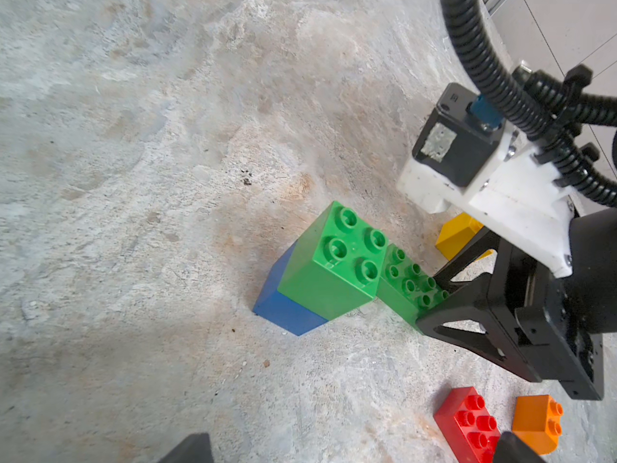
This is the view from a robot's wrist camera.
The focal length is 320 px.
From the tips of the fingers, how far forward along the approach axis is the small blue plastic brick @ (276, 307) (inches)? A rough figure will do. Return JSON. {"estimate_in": 3}
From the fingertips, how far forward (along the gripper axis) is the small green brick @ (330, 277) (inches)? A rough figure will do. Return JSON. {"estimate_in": 2}
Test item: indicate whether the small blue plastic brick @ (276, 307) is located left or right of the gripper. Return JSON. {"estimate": "left"}
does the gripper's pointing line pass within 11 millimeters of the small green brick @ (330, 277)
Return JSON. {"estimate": false}
